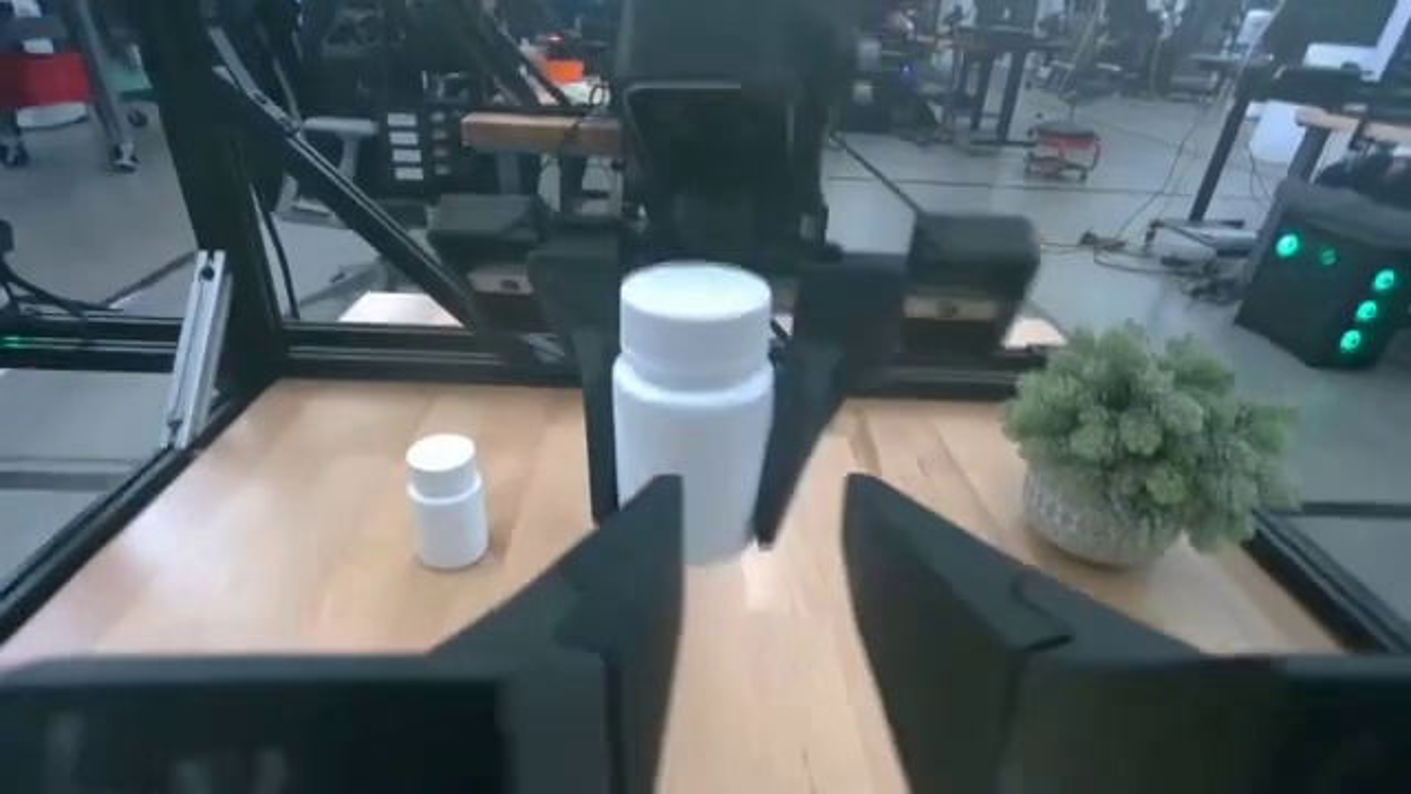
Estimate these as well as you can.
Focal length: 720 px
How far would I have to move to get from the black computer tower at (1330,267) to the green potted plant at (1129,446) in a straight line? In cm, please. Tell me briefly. I get 340.4 cm.
